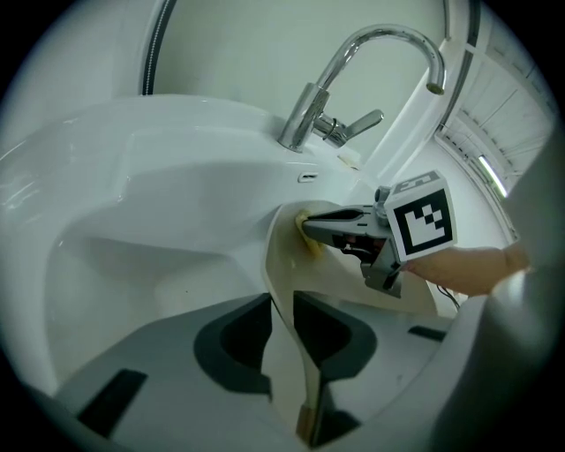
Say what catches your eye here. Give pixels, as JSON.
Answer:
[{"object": "thin pan wall", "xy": [282, 266]}]

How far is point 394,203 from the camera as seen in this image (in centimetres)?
9.7

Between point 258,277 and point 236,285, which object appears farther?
point 258,277

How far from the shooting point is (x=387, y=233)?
0.118 metres

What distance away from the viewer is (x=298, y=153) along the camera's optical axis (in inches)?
8.00

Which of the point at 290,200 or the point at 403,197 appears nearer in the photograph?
the point at 403,197

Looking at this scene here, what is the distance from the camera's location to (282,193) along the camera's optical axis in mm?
188

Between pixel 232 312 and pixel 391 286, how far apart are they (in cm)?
20.6

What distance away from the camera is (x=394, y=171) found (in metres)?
1.544

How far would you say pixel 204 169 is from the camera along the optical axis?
97 millimetres

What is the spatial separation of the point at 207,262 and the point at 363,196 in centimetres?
45.6

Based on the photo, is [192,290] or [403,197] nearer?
[403,197]

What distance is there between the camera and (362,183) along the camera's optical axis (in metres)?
0.388

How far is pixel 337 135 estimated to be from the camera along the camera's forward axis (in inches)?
7.07

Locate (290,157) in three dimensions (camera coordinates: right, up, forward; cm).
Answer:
(1.1, 9.6, 17.3)

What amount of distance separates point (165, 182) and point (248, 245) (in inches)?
5.64

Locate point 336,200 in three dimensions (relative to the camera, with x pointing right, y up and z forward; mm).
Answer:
(160, 76, 371)

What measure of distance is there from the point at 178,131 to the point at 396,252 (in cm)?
26.4
